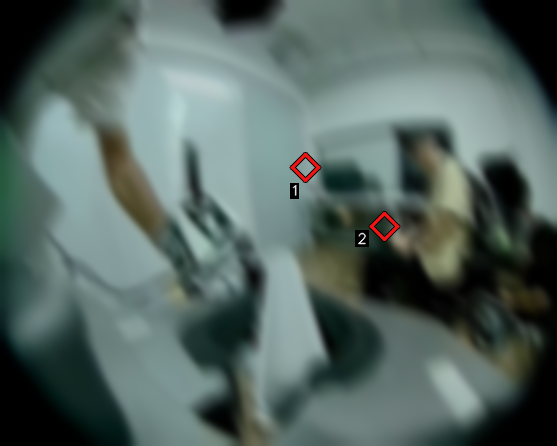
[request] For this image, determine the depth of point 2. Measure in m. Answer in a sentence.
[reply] It's roughly 2.03 meters from the lens.
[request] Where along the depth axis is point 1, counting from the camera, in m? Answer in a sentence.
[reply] It's about 1.98 meters away.
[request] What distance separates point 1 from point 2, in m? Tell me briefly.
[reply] Close to 1.81 meters.
